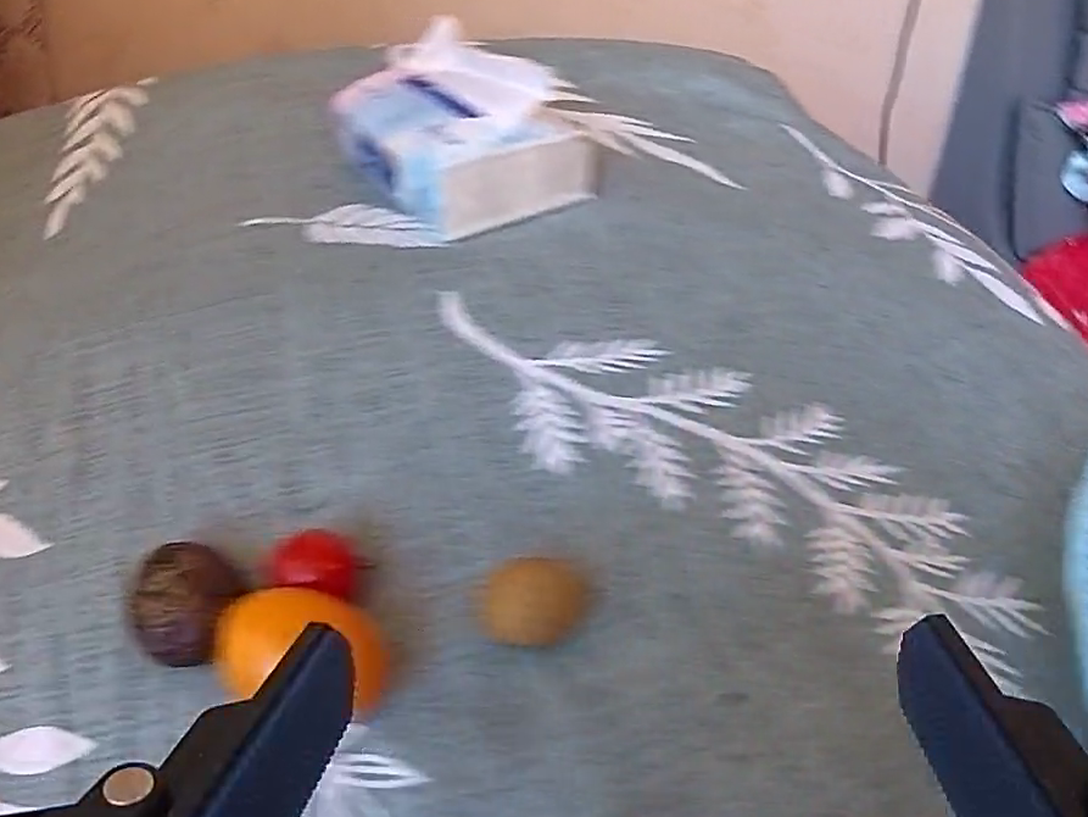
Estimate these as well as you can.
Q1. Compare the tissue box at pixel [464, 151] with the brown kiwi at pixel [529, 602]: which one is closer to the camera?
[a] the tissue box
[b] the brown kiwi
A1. [b] the brown kiwi

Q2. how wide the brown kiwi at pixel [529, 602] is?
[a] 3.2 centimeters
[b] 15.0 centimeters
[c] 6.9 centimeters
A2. [a] 3.2 centimeters

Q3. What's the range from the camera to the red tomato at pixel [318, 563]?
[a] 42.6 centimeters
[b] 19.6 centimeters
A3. [b] 19.6 centimeters

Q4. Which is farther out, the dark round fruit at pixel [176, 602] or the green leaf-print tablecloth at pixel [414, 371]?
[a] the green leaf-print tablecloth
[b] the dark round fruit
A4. [a] the green leaf-print tablecloth

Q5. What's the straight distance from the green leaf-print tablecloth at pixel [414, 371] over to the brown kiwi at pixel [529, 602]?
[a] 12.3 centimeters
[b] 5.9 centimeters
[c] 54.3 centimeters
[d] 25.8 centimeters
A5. [a] 12.3 centimeters

